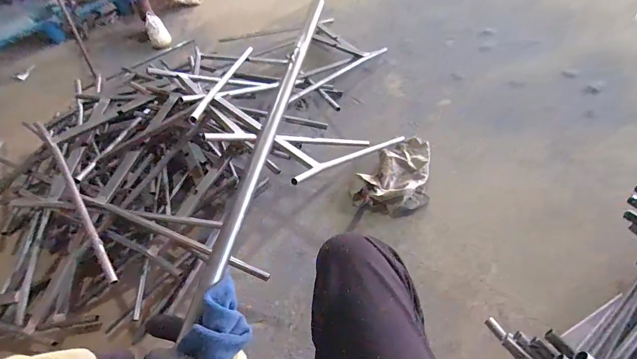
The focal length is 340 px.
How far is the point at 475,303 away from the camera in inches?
32.95

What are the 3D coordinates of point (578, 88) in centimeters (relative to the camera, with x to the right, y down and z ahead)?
(102.8, -36.0, 133.7)

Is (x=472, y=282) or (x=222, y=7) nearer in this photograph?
(x=472, y=282)

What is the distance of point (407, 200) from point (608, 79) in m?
0.958

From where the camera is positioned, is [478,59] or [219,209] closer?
[219,209]

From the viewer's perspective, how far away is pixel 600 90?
1.274 metres

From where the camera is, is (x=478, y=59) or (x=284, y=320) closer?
(x=284, y=320)

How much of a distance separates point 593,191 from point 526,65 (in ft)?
2.355

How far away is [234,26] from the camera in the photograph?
184.0 cm

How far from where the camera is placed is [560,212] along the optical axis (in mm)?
1097

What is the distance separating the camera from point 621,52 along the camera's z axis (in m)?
1.394

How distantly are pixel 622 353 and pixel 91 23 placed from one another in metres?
2.623

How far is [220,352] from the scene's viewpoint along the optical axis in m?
0.273

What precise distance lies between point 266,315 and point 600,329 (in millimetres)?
700

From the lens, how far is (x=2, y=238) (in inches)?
45.62

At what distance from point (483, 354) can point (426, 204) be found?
0.419m

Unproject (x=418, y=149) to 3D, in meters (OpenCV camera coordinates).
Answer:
(0.347, -0.104, 1.170)

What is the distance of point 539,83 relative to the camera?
1433mm

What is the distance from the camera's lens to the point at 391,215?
3.364ft

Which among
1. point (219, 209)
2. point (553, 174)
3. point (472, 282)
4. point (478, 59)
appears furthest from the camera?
point (478, 59)

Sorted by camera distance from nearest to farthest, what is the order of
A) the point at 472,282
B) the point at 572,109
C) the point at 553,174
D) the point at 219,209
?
1. the point at 472,282
2. the point at 219,209
3. the point at 553,174
4. the point at 572,109

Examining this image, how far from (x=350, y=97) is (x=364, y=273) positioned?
0.993 m

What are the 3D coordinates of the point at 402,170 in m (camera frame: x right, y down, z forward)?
(0.275, -0.029, 1.114)
